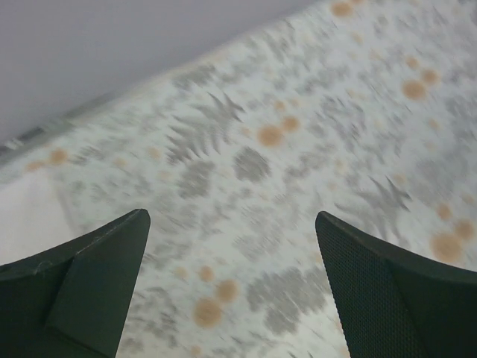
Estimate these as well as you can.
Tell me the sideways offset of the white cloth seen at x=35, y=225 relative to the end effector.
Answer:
Roughly 12.3 inches to the left for the white cloth.
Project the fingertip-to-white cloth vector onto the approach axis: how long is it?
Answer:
Around 6.2 inches forward.
